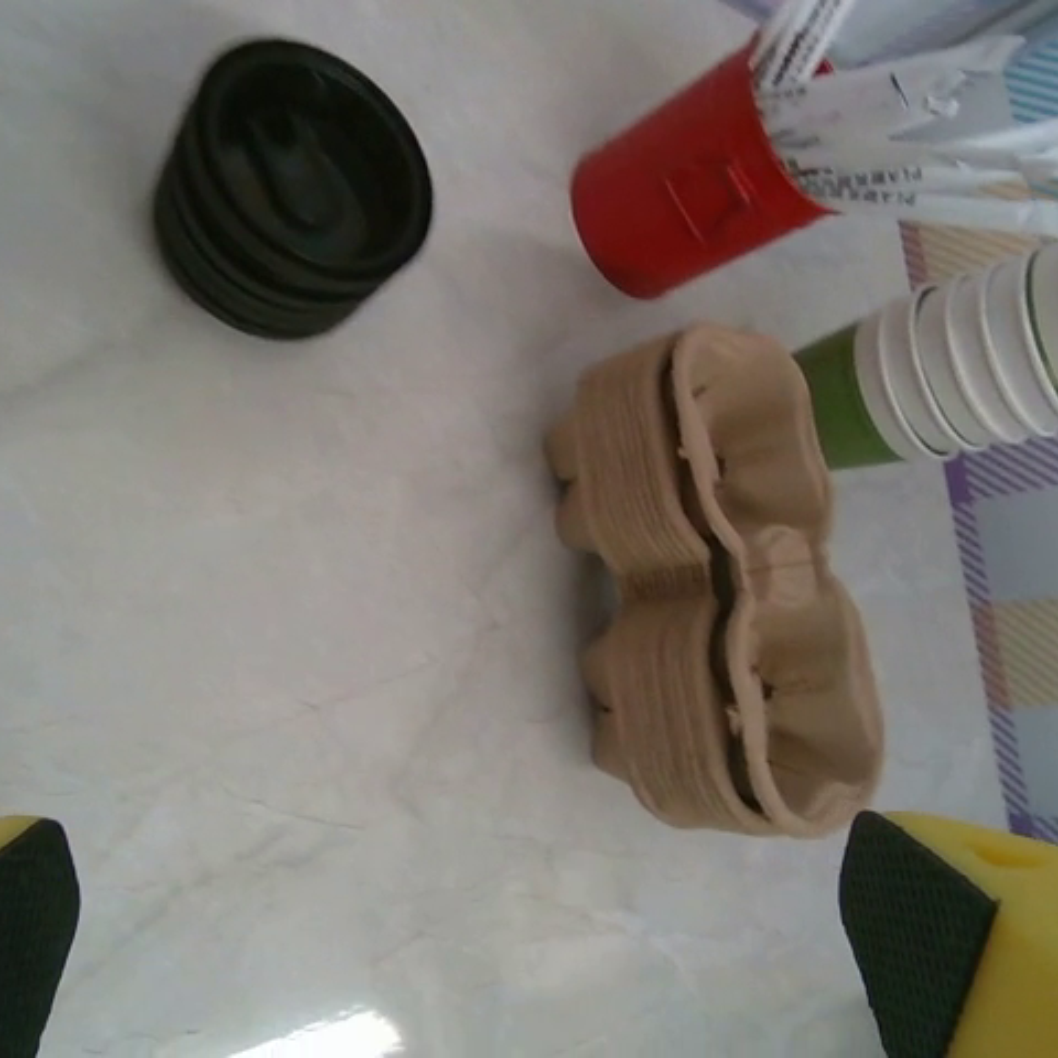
[request] In a frame centered on the black lid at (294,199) with image x pointing right, is the x coordinate of the red cup negative or positive? Format: JSON
[reply] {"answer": "positive"}
[request] Told to pick the object farther left in the photo, which should the robot choose: the black lid or the red cup? Format: JSON
[reply] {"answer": "the black lid"}
